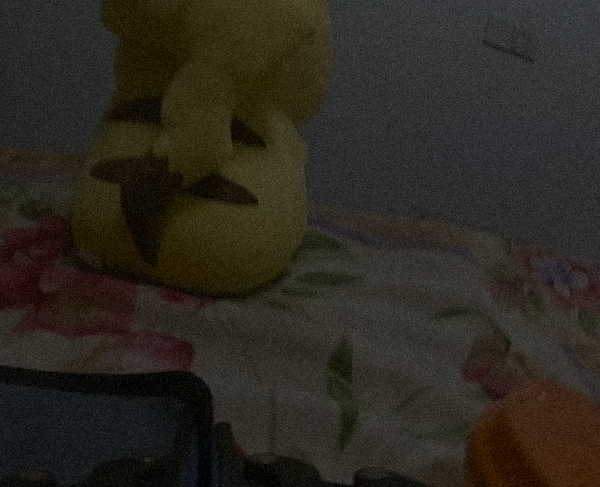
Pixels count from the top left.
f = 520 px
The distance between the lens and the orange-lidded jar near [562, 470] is 0.130 metres.
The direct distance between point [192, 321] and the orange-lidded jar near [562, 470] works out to 0.339 metres.
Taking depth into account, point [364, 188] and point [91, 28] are 0.927 metres apart.
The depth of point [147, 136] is 0.427 metres.
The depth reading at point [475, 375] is 0.454 metres.
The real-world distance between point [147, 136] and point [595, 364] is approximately 0.561 metres.
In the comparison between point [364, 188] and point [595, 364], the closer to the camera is point [595, 364].
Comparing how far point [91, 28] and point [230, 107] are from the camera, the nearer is point [230, 107].
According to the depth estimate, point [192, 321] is 0.421 metres from the camera.
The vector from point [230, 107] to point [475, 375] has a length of 0.324 metres.
